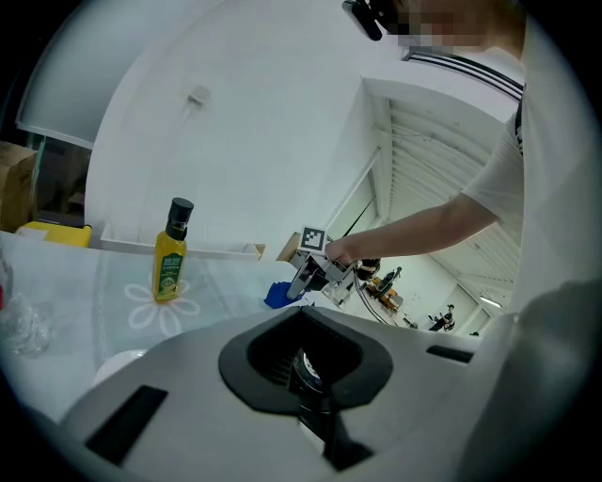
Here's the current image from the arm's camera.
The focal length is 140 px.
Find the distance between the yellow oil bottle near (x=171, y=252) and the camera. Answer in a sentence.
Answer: Its depth is about 18.0 cm.
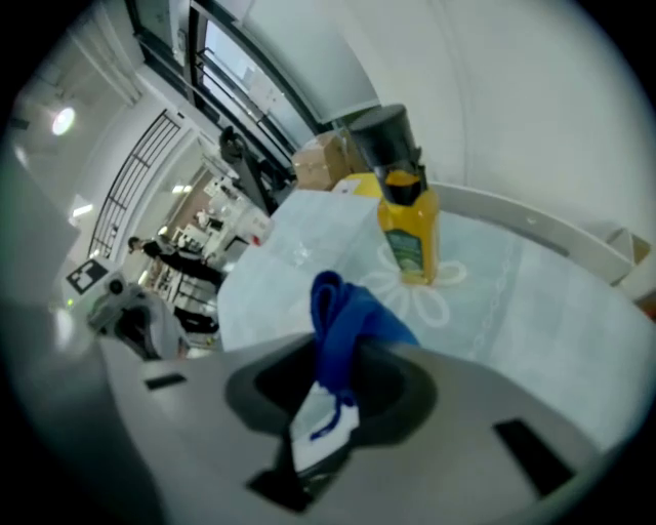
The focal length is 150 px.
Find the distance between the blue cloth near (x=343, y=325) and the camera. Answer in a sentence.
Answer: Its depth is about 9.4 cm.
